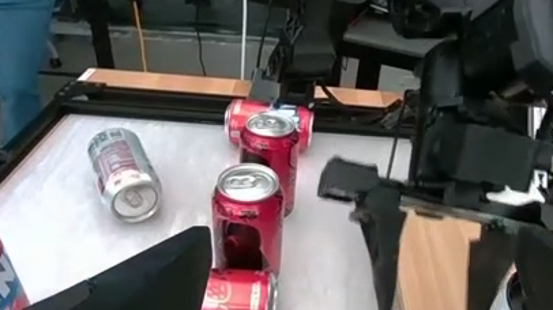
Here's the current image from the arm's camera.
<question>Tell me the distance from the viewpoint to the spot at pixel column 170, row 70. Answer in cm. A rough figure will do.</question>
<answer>275 centimeters</answer>
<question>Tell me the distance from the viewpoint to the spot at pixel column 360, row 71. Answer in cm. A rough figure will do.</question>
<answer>99 centimeters</answer>
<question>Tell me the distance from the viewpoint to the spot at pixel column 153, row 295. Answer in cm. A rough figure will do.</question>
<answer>8 centimeters</answer>
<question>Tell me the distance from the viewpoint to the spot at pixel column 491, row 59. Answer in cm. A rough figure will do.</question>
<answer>27 centimeters</answer>
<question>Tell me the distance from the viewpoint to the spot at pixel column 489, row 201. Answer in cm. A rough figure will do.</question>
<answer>29 centimeters</answer>
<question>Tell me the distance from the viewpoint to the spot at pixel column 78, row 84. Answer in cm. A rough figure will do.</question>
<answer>77 centimeters</answer>
